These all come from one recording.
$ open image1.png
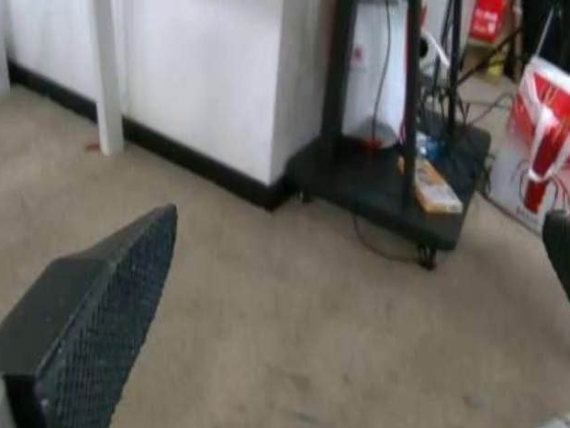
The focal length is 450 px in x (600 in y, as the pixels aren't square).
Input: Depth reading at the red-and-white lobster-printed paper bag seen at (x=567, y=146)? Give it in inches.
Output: Roughly 40.9 inches.
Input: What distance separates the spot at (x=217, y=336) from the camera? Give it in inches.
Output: Roughly 30.1 inches.
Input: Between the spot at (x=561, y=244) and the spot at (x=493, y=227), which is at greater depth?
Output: The spot at (x=493, y=227).
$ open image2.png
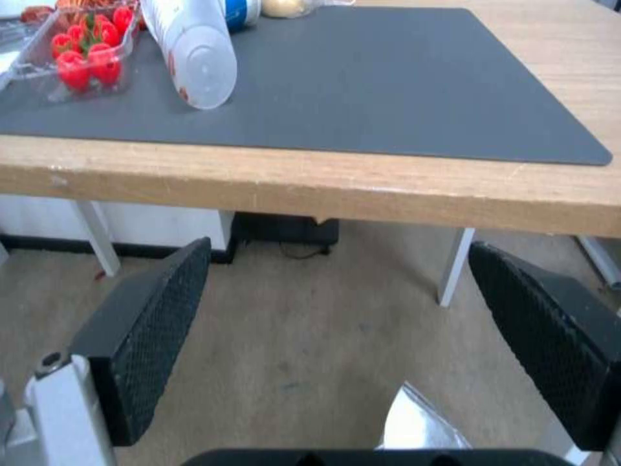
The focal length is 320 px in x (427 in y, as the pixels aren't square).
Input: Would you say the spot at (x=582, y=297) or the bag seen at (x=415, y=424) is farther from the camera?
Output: The bag seen at (x=415, y=424).
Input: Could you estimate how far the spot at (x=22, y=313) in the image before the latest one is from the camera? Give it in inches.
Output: Roughly 3.1 inches.
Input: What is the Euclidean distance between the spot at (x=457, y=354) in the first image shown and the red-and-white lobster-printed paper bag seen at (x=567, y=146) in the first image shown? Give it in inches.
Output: Roughly 21.5 inches.
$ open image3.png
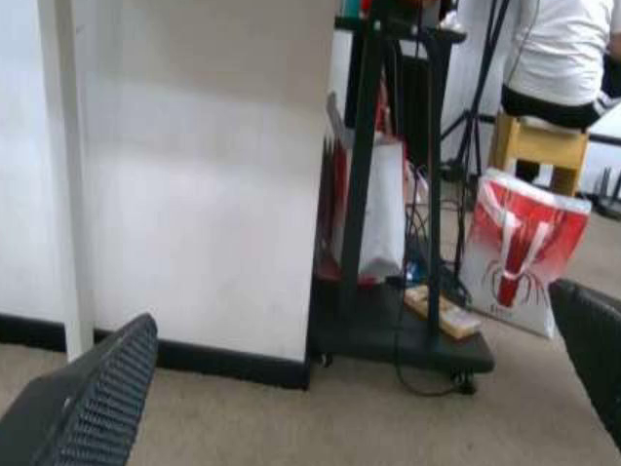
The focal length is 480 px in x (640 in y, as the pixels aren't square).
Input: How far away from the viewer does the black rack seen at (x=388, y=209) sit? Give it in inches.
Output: Roughly 44.4 inches.
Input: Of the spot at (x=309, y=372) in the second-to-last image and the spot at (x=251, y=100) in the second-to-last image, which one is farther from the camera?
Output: The spot at (x=309, y=372) in the second-to-last image.
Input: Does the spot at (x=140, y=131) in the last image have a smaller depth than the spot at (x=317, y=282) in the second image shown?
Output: Yes.
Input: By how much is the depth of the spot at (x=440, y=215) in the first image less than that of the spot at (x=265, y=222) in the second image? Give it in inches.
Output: 10.4 inches.
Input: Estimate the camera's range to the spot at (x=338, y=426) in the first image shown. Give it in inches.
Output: Roughly 26.1 inches.
